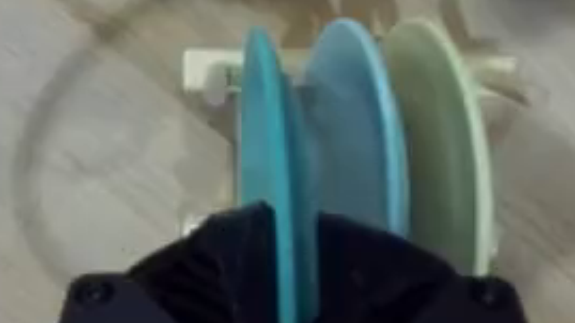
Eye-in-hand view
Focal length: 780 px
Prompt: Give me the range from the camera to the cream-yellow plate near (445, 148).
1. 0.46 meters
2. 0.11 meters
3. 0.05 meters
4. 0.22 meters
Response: 4.

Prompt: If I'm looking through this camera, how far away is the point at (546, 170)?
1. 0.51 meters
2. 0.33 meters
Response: 2.

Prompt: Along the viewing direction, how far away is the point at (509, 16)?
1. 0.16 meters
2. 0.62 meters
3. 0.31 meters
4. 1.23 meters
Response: 3.

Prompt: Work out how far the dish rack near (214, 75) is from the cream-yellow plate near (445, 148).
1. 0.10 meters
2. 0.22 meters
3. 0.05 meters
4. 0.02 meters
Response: 1.

